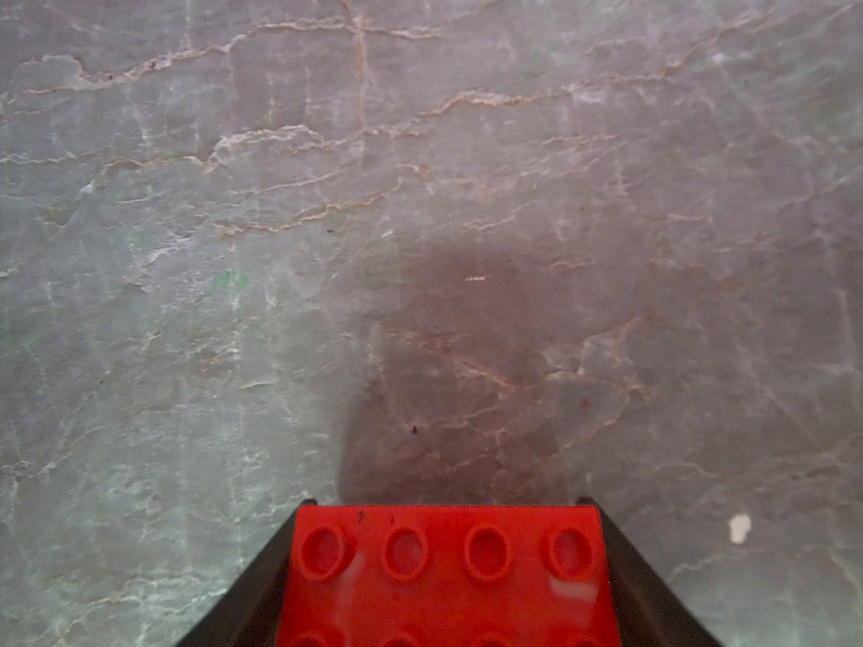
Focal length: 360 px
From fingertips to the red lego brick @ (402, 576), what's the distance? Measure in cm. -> 2.9 cm
